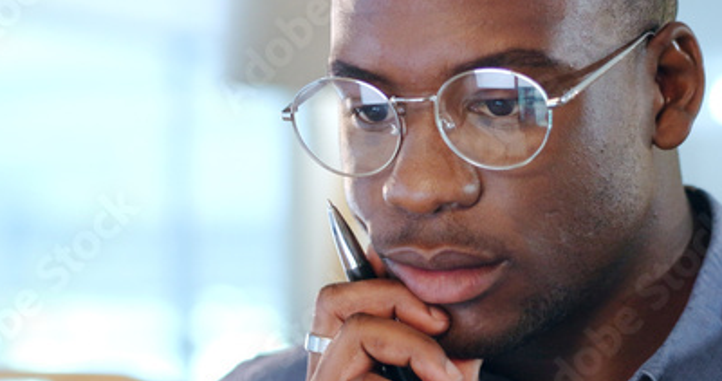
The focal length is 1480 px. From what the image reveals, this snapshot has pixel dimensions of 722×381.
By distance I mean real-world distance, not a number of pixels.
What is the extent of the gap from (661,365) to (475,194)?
21 centimetres

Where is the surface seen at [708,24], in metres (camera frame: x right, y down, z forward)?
(1.05, -0.50, 4.45)

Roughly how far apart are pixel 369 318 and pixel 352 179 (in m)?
0.12

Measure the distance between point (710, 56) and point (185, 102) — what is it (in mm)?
1724

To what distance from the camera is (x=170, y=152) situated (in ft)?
16.2

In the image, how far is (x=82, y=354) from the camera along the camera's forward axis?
15.5 ft

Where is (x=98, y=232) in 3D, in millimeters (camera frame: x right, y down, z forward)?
(-837, 134, 4777)

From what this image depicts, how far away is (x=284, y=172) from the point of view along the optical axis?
5070 millimetres

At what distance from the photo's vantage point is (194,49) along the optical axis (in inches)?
196

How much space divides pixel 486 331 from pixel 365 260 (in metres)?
0.14

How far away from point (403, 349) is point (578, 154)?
0.67 ft

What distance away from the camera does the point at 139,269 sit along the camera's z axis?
491 centimetres

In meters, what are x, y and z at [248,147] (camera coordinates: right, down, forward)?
(-0.38, -0.15, 5.05)

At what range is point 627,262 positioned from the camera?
4.02ft

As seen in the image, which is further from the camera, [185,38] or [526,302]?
[185,38]

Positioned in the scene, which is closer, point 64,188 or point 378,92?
point 378,92

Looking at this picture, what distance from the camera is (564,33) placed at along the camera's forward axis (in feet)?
3.75

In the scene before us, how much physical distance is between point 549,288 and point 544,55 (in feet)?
0.60

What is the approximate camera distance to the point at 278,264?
5153mm

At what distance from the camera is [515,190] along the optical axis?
114 cm
